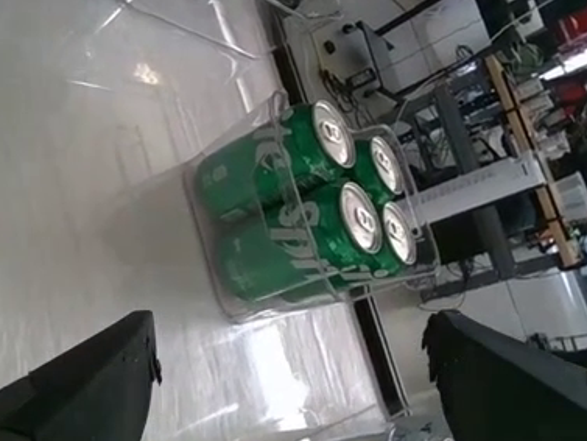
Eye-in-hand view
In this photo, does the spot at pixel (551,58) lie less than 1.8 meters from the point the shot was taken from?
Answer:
nope
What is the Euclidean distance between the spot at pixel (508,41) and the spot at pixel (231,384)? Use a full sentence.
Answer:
The actual distance between the spot at pixel (508,41) and the spot at pixel (231,384) is close to 3.19 meters.
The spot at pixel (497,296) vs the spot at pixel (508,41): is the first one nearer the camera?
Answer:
nope
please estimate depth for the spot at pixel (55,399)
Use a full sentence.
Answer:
Seen from the camera, the spot at pixel (55,399) lies at a depth of 0.06 meters.
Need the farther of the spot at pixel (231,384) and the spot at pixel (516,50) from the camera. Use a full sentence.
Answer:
Between the spot at pixel (231,384) and the spot at pixel (516,50), the more distant from the lens is the spot at pixel (516,50).
